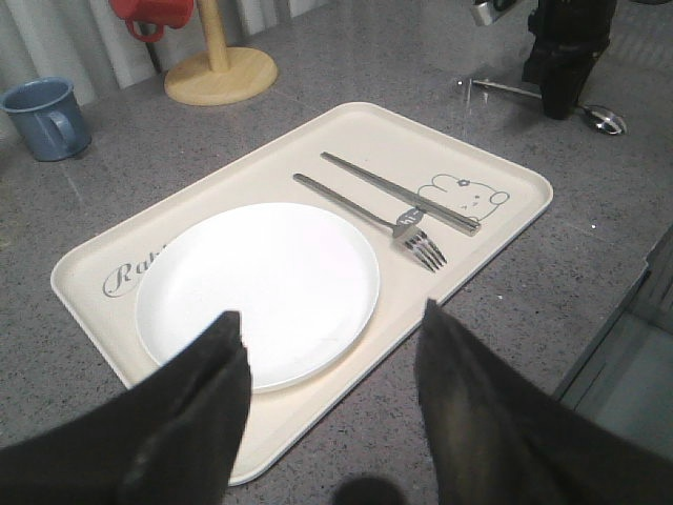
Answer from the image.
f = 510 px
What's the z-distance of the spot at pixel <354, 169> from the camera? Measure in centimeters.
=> 51.3 cm
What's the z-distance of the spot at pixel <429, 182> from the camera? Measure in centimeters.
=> 49.1 cm
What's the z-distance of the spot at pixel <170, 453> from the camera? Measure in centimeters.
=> 7.2 cm
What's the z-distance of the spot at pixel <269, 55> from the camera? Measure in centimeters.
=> 74.5 cm
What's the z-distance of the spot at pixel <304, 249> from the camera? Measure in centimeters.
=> 42.8 cm
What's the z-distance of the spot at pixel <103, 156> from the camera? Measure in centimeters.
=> 57.9 cm
